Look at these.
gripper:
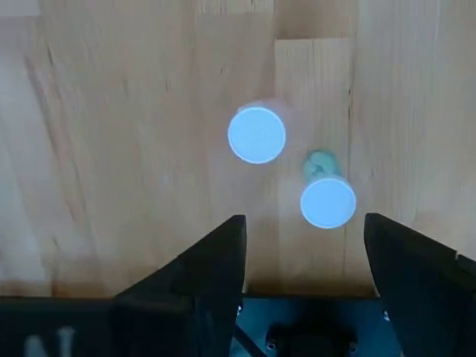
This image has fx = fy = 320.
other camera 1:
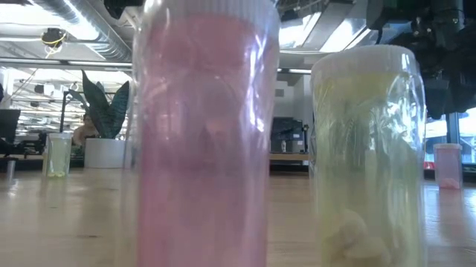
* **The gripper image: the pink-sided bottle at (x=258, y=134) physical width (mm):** 26
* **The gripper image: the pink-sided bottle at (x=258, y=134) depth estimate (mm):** 143
